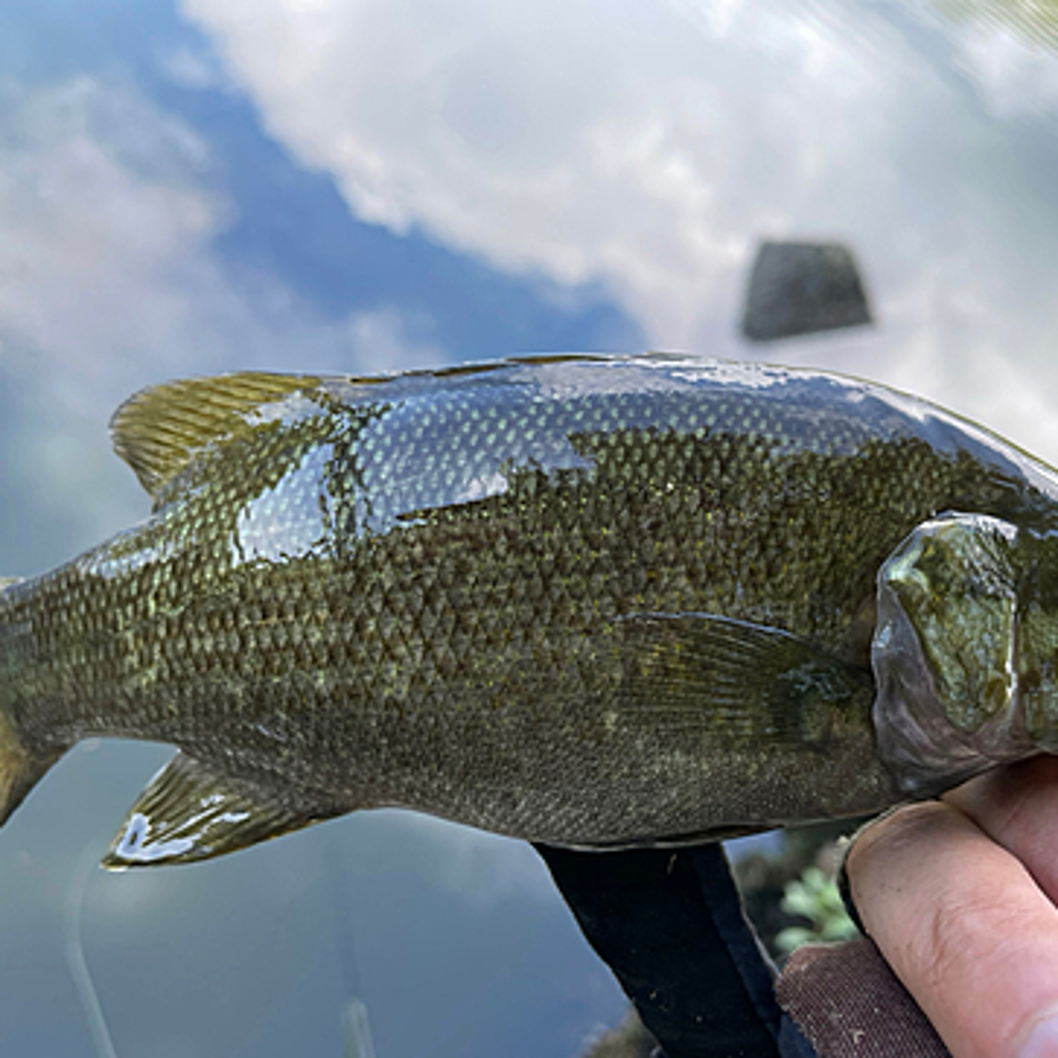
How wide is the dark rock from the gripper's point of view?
Best guess: 0.20 m.
